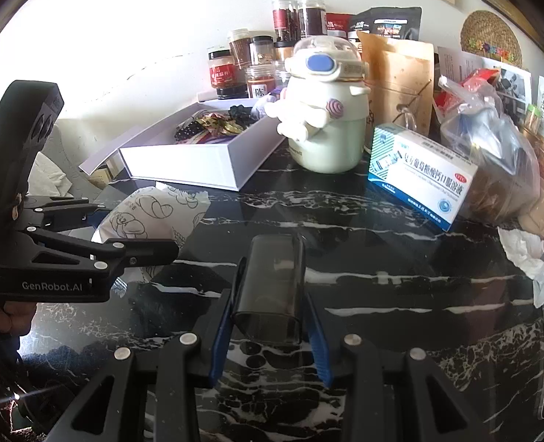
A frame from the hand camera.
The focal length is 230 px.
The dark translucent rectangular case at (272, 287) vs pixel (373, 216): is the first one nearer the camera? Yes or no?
yes
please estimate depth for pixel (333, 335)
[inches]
3.1 in
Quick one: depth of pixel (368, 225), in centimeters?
20.9 cm
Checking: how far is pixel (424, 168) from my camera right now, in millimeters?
188 mm
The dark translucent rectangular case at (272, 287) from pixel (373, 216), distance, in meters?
0.165 m
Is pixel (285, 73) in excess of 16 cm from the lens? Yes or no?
yes
